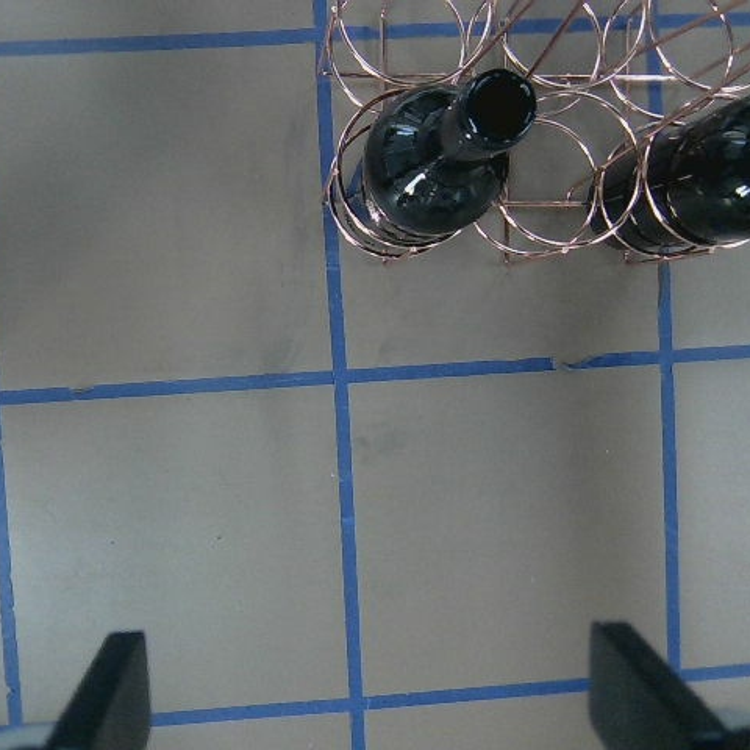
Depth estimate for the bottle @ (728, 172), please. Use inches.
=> roughly 14.1 inches
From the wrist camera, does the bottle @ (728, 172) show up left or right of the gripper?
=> right
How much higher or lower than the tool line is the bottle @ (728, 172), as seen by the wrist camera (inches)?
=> up by 5.5 inches
